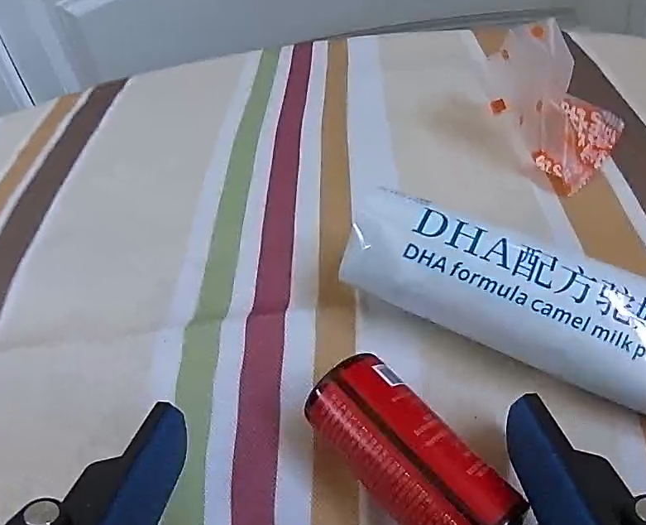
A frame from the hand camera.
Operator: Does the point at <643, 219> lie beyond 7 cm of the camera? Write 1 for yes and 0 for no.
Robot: 1
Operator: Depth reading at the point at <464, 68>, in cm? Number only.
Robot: 24.3
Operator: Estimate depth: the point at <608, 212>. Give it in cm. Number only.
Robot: 16.1
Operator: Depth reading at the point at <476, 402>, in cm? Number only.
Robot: 12.4
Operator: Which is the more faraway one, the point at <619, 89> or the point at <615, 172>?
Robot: point at <619, 89>
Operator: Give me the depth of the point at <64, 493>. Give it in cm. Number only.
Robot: 12.5
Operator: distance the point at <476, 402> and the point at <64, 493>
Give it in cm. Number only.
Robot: 12.1
